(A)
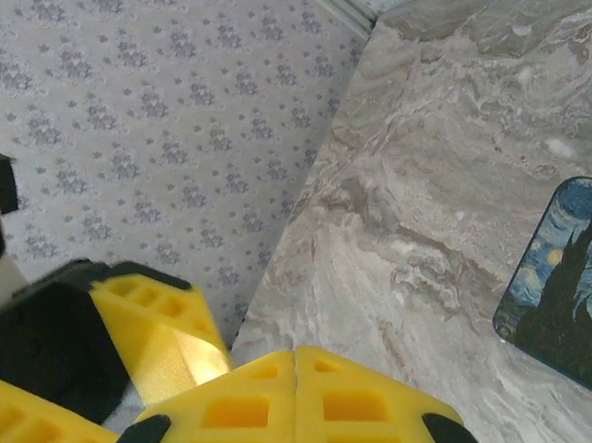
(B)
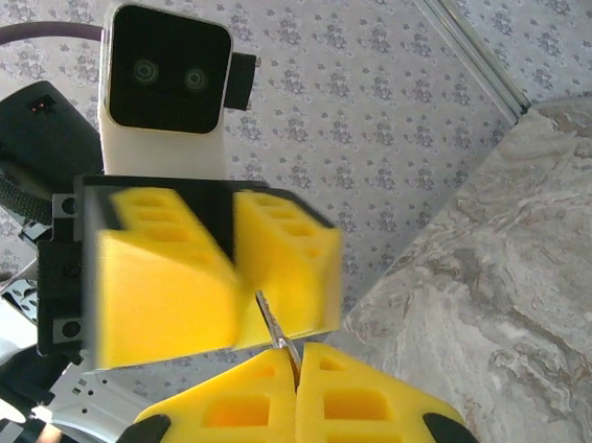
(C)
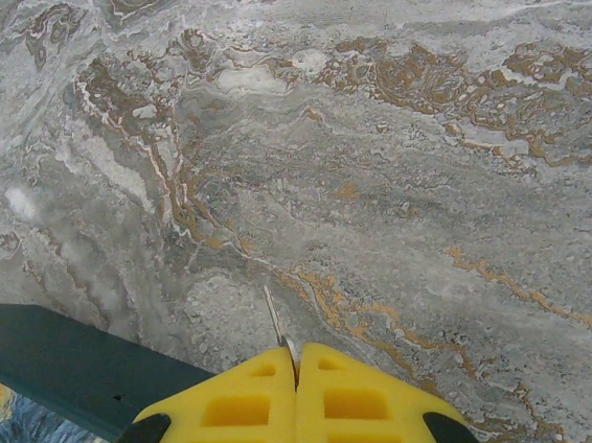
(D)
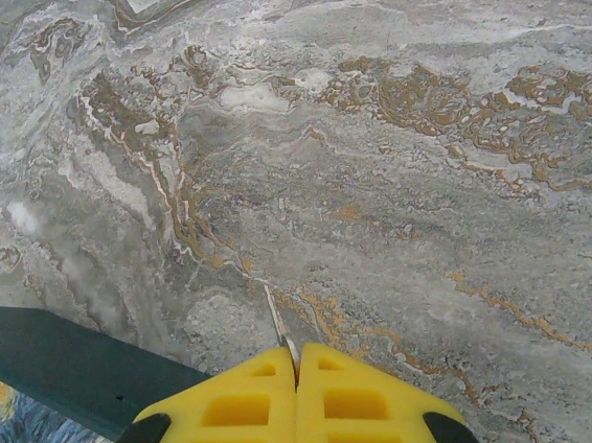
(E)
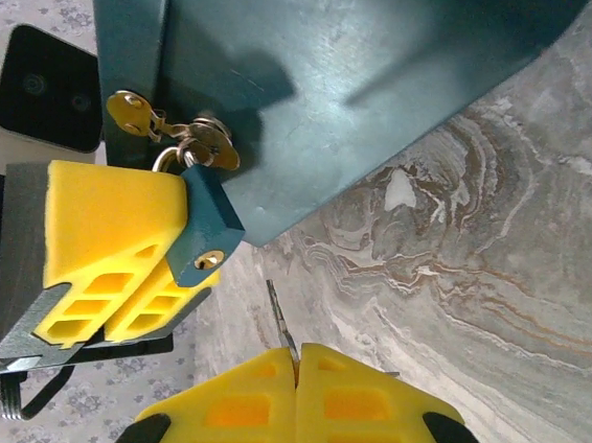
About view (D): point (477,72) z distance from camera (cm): 15.7
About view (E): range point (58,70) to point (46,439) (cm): 67.6
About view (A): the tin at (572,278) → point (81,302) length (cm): 28.7
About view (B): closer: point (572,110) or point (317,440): point (317,440)
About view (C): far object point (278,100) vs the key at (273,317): point (278,100)
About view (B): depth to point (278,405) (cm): 6.7
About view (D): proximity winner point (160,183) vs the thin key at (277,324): thin key at (277,324)
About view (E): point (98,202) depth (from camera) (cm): 10.5
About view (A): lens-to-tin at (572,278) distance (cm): 26.7
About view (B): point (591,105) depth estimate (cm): 64.5
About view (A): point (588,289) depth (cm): 25.7
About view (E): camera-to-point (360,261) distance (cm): 20.1
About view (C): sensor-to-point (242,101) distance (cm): 19.3
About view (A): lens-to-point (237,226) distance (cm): 80.4
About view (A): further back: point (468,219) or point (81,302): point (468,219)
